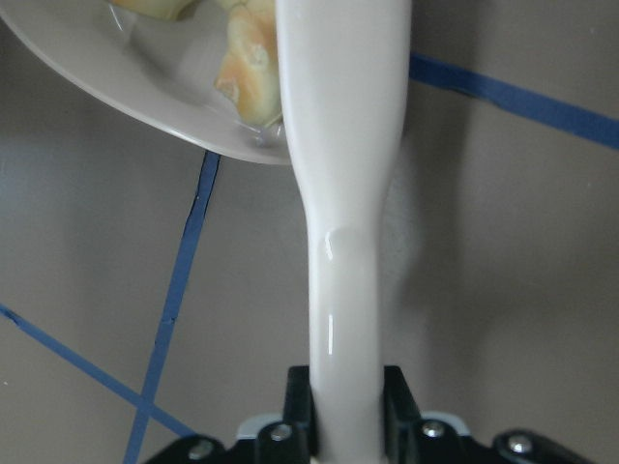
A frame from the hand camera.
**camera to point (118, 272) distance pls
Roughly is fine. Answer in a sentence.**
Point (118, 272) has a depth from the camera of 270 mm.

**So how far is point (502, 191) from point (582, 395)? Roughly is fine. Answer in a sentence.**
The distance separating point (502, 191) and point (582, 395) is roughly 94 mm.

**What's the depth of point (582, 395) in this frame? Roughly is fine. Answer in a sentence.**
The z-distance from the camera to point (582, 395) is 189 mm.

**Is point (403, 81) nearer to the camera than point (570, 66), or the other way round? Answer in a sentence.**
Out of point (570, 66) and point (403, 81), closest to the camera is point (403, 81).

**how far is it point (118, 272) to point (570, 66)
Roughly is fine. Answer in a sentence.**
The direct distance between point (118, 272) and point (570, 66) works out to 254 mm.

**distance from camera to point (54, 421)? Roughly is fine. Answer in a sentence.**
From where the picture was taken, point (54, 421) is about 318 mm away.

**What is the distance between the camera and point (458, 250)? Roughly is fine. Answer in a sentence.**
The scene depth at point (458, 250) is 196 mm.

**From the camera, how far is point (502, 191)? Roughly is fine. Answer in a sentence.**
The picture puts point (502, 191) at a depth of 184 mm.

